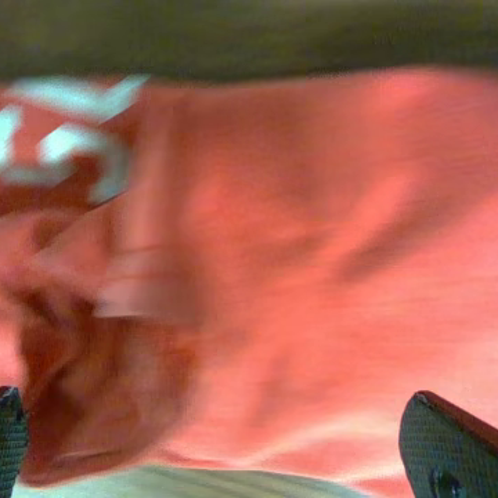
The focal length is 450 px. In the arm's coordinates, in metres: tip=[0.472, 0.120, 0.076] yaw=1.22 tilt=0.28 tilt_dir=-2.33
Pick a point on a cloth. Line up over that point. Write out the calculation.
Cloth: at (305, 240)
Where the gripper would land: (267, 281)
Gap right in the picture ≈ 0.012 m
Gap up in the picture ≈ 0.016 m
Picture right, in the arm's axes = (cos(yaw), sin(yaw)) = (cos(1.22), sin(1.22)) = (0.344, 0.939)
Picture up, in the arm's axes = (-sin(yaw), cos(yaw)) = (-0.939, 0.344)
Move = gap right × picture right + gap up × picture up = 0.012 × (0.344, 0.939) + 0.016 × (-0.939, 0.344) = (-0.011, 0.017) m
Target = tip + move = (0.472, 0.120) + (-0.011, 0.017) = (0.461, 0.137) m
Distance to move = √((-0.011)² + 0.017²) = 0.02025 m
Lined up before the move (within 0.02 m)? 0.02025 ≥ 0.02, so no
